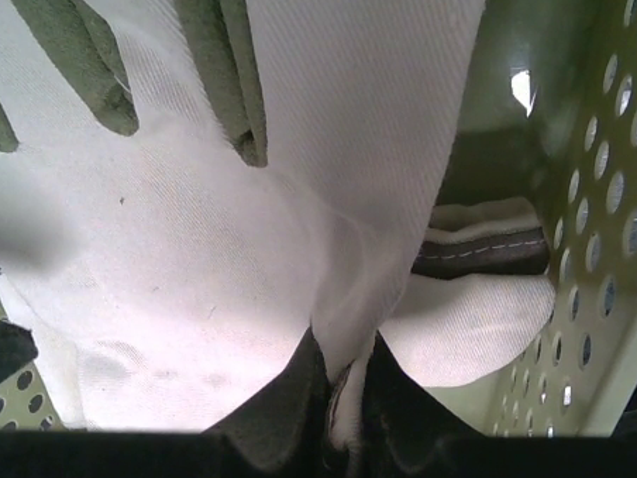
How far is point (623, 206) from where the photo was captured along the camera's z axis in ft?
0.343

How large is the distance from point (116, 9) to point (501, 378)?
170 mm

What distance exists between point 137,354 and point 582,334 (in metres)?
0.139

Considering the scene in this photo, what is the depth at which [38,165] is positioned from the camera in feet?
0.437

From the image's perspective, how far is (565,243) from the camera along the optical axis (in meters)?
0.138

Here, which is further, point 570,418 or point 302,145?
point 570,418

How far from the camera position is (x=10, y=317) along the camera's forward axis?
0.638ft

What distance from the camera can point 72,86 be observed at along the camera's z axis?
115 millimetres

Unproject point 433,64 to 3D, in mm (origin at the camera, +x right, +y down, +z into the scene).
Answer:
(19, -28, 89)

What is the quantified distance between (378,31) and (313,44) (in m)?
0.011

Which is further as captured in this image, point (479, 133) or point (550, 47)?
point (479, 133)

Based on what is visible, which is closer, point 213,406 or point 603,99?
point 603,99

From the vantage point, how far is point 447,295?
0.489 feet

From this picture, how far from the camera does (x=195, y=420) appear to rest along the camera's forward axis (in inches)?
8.09

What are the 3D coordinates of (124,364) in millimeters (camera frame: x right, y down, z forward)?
(-67, 44, 194)

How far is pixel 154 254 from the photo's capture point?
0.145 m

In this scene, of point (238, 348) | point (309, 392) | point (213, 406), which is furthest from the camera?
point (213, 406)

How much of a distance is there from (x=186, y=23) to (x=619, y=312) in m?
0.095

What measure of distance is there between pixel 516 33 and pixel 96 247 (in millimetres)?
121

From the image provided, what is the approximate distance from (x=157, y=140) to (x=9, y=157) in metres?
0.040

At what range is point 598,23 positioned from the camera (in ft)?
0.416

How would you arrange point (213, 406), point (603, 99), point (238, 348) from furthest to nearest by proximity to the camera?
point (213, 406) → point (238, 348) → point (603, 99)

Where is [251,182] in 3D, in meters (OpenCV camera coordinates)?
(-0.014, -0.012, 0.121)
